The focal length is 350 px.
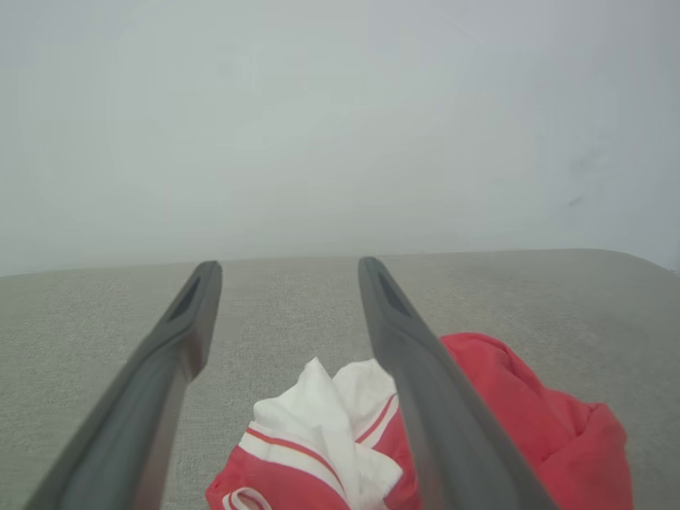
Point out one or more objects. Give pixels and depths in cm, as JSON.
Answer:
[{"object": "garment", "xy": [513, 411], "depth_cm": 22.0}]

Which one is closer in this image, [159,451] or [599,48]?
[159,451]

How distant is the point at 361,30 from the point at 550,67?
366 millimetres

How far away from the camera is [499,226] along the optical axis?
0.786m

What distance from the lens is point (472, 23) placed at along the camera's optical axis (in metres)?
0.578

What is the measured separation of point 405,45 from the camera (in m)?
0.568

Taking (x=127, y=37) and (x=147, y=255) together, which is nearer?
(x=127, y=37)

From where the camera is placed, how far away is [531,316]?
16.17 inches

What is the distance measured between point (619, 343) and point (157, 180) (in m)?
0.669

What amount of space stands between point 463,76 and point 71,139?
2.189 feet

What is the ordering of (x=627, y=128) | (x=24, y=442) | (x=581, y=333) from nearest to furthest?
(x=24, y=442)
(x=581, y=333)
(x=627, y=128)

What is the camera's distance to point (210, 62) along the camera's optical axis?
1.658 ft

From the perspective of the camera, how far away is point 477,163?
2.299ft

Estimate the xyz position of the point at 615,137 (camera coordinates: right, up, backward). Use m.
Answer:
(0.577, 0.247, -0.754)

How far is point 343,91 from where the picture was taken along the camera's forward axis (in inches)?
22.68

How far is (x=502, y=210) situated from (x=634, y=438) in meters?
0.556

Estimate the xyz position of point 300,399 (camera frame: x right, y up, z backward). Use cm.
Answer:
(-2.7, -9.8, -23.5)

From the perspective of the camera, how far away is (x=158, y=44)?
18.76 inches
